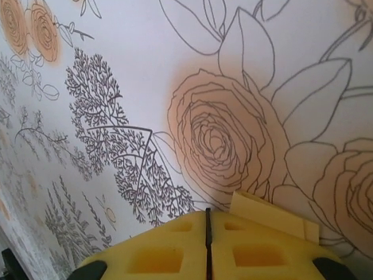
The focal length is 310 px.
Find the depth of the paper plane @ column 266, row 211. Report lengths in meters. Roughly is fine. Around 0.08m.
